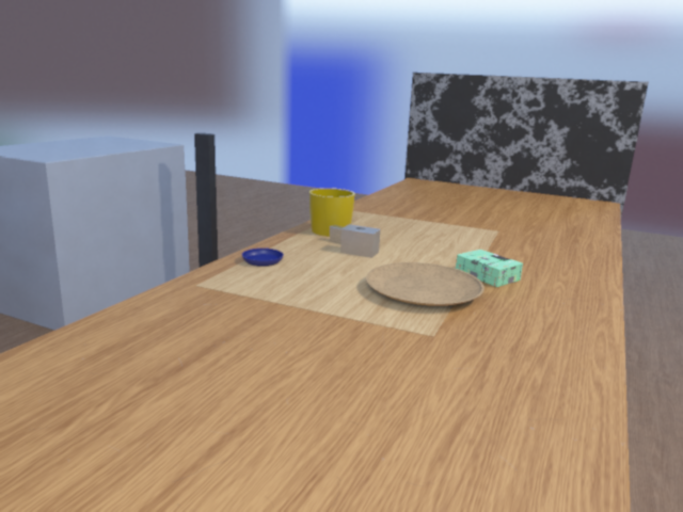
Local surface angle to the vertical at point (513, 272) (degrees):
1°
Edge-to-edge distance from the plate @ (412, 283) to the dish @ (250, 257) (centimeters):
16.2cm
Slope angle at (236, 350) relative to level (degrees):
0°
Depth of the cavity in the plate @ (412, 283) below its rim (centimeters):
1.2cm
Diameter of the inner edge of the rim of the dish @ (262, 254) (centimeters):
7.0cm
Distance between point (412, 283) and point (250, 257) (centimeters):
29.2cm
